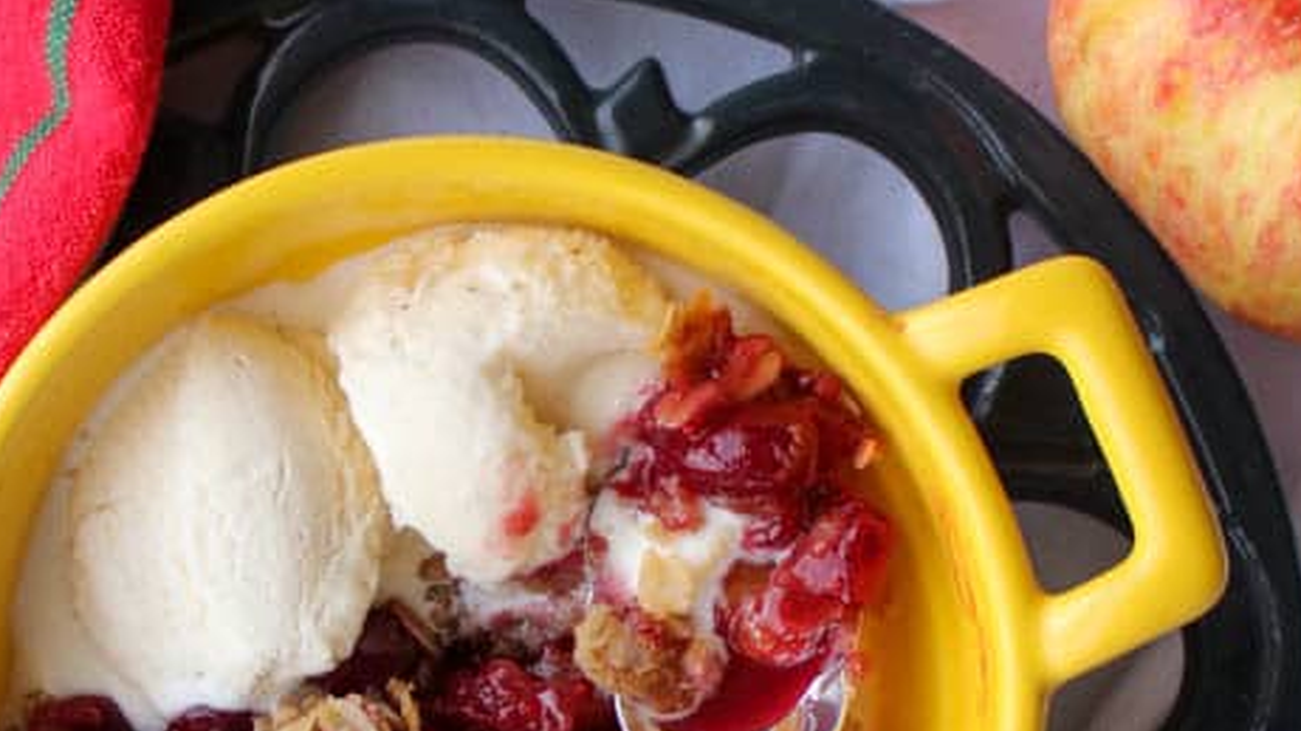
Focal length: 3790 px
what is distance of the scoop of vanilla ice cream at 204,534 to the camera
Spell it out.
Forty-five centimetres.
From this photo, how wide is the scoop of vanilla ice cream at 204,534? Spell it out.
Five centimetres.
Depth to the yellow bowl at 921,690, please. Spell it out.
Forty-seven centimetres.
